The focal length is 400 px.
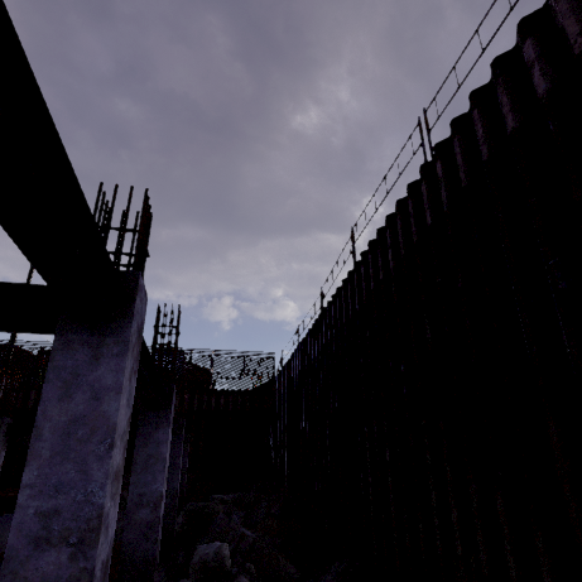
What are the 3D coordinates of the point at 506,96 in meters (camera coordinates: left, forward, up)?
(-2.71, 5.06, 2.39)

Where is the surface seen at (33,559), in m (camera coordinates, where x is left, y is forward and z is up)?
(1.83, 2.87, -1.94)

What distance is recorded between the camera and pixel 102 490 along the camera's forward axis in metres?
3.13

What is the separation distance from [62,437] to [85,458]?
9.9 inches

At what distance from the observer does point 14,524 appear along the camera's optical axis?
294 centimetres

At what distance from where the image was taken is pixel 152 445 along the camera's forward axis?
7815 millimetres

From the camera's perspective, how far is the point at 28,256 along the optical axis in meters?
2.68

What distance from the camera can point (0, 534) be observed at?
25.2 ft

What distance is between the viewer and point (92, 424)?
332cm

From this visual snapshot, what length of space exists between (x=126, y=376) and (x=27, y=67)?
8.12ft

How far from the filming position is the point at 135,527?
283 inches

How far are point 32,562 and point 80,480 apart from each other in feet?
1.89

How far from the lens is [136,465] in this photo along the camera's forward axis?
7.62 m

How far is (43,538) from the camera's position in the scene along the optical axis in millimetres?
2933

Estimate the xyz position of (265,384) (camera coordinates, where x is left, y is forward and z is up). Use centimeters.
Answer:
(160, 2672, -638)
